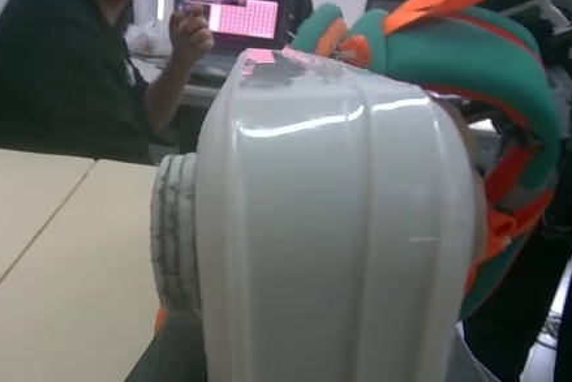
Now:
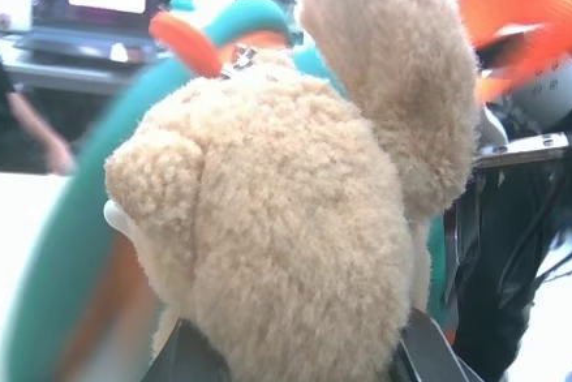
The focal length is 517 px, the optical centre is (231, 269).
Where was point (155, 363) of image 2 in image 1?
on the gripper
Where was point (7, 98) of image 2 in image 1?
[150, 109]
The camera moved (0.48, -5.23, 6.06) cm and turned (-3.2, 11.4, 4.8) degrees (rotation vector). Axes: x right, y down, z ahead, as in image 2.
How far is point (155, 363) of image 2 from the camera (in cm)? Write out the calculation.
Same point in image 1: it moves with the camera, so can't triangulate
Estimated depth ≈ 6.8 cm
